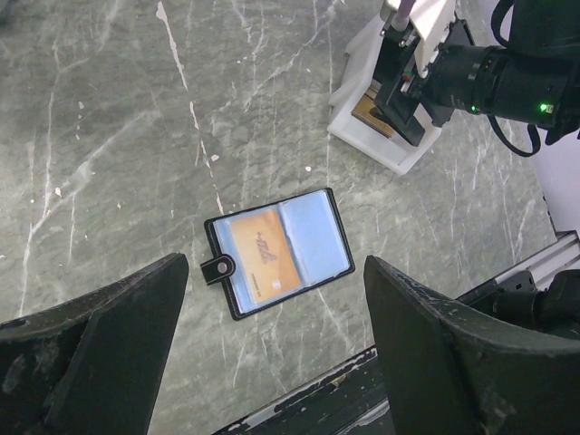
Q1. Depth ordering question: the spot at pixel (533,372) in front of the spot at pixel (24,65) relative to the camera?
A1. yep

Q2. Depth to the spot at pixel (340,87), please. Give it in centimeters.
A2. 46.6

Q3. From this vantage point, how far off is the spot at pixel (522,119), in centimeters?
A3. 29.6

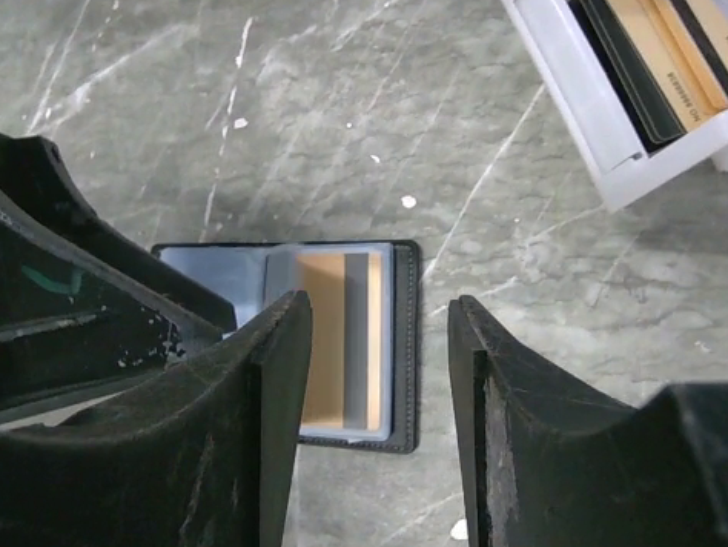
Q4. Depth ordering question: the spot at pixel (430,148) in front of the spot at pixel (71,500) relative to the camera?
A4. nope

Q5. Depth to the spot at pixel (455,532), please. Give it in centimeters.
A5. 28.9

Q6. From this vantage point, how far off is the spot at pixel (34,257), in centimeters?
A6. 18.8

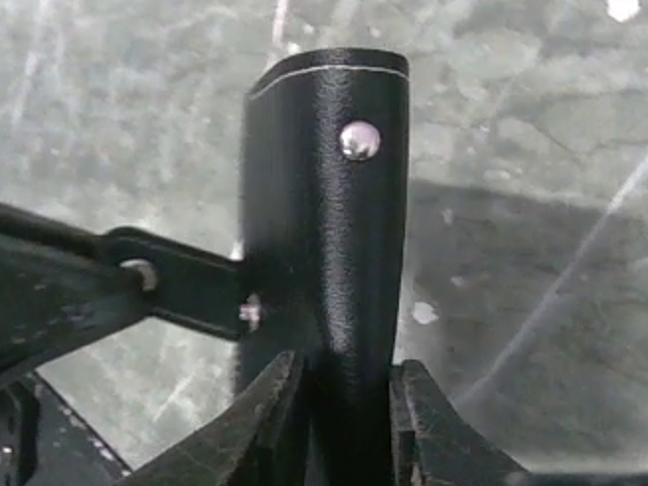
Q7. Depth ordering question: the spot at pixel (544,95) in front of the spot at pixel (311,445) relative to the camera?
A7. nope

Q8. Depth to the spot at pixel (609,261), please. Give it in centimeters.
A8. 17.6

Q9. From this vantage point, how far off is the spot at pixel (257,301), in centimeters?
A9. 17.7

